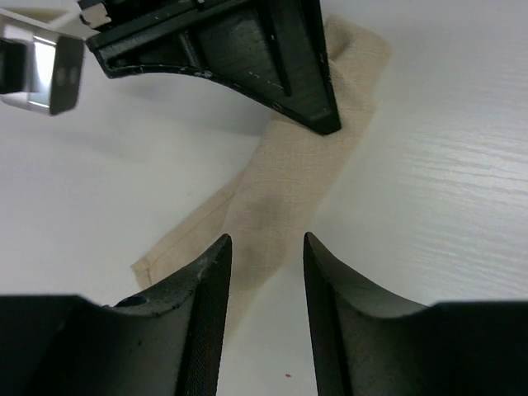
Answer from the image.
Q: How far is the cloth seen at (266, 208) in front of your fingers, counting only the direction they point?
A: 42 millimetres
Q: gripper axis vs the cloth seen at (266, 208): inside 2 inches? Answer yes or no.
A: Yes
